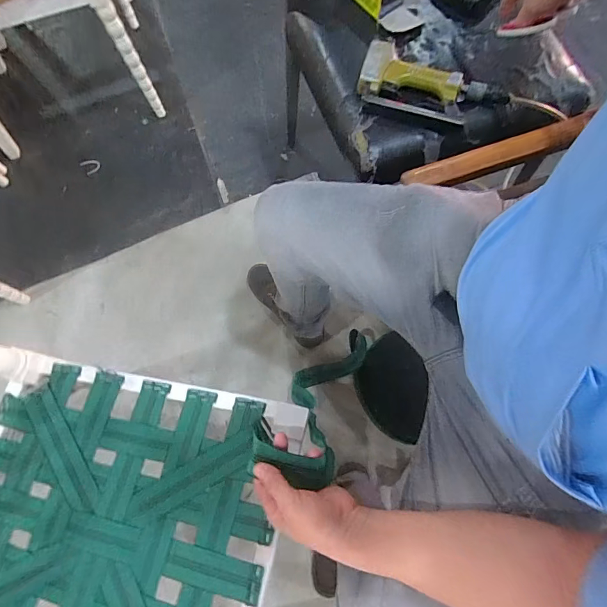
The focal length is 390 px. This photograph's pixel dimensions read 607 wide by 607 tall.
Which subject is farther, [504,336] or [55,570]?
[55,570]

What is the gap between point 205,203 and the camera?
1176mm

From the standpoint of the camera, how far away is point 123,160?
122.9 cm

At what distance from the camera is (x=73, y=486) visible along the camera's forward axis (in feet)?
1.82

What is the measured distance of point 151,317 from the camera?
106.6cm

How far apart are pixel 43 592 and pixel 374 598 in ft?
1.42

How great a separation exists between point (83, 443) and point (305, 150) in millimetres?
977

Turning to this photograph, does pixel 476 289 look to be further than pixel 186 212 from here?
No

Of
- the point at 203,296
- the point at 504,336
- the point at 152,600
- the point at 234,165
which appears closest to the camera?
the point at 504,336

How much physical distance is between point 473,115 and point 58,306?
3.617ft

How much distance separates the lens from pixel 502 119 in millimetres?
667

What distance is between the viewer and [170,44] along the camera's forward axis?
1.34m

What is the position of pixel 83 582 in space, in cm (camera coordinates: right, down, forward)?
(-29.1, 36.9, 51.7)

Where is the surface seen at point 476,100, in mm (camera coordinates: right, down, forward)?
(293, -344, 662)

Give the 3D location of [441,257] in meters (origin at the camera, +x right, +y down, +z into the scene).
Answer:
(0.169, -0.056, 0.479)

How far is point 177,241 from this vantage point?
3.669ft

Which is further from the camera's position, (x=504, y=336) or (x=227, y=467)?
(x=227, y=467)

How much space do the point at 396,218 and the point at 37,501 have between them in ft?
2.06

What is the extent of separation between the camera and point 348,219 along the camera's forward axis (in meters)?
0.53

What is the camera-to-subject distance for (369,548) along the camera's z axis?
42.0 cm

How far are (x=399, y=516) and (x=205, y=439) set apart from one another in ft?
0.92

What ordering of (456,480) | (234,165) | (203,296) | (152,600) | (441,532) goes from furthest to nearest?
(234,165)
(203,296)
(152,600)
(456,480)
(441,532)

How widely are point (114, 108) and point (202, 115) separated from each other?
27.6cm
